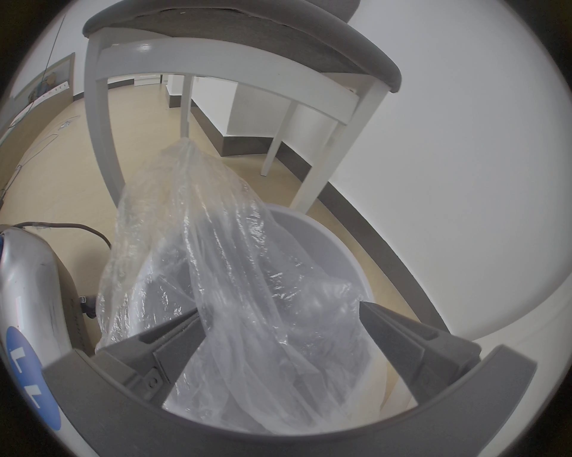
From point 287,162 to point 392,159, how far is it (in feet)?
1.579

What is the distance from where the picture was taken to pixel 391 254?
0.507m

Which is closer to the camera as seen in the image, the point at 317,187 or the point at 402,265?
the point at 317,187

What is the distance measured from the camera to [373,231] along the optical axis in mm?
537

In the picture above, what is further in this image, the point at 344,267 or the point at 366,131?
the point at 366,131

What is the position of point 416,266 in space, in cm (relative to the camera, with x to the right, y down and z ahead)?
(47.0, 13.2, 44.6)

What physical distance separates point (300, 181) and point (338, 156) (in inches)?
20.41

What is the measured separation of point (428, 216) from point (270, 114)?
2.388ft

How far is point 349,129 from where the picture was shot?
163 millimetres

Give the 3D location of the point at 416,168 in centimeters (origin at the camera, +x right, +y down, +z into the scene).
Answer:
(39.8, -18.7, 36.5)

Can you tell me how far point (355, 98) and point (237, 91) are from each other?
524mm

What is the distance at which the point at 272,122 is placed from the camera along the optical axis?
62.2 centimetres

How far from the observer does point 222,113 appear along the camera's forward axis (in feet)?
1.704

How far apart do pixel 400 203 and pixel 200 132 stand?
0.997 metres

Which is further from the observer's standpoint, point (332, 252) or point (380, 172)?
point (380, 172)

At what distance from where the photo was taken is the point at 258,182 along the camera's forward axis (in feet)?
1.949

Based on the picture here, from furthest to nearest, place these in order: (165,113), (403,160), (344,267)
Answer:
1. (165,113)
2. (403,160)
3. (344,267)

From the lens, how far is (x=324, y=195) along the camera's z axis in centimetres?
64.6

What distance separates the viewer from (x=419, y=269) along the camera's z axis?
1.447 feet

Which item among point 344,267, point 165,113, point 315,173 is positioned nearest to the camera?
point 344,267

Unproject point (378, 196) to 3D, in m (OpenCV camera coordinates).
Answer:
(0.324, -0.116, 0.487)

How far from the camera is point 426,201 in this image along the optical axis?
0.371 meters

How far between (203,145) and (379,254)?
913 millimetres
